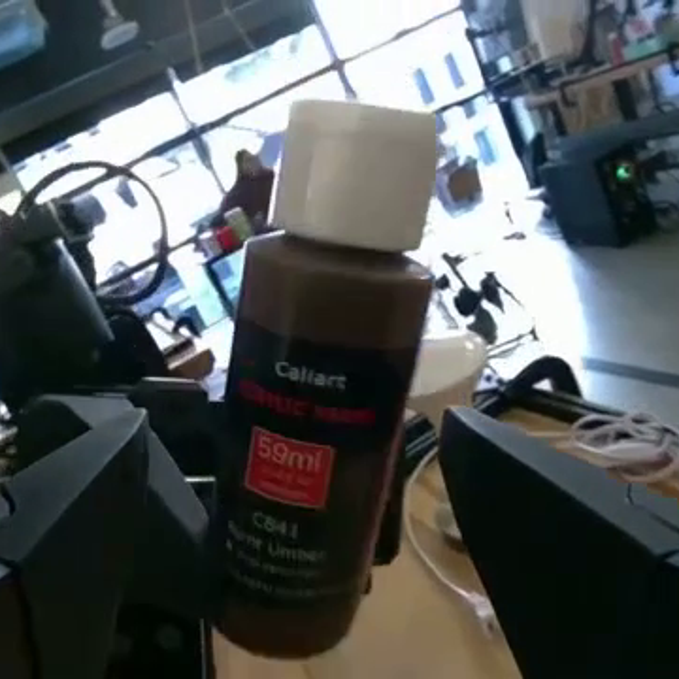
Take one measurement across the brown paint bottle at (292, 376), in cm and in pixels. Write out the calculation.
Physical span ≈ 3.0 cm
Edge pixels: (231, 368), (406, 392)
Span in the image = sqrt((406 - 231)^2 + (392 - 368)^2) = 177 px
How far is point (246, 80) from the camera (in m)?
4.182
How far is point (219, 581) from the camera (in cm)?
11.1
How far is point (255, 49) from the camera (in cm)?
415.8
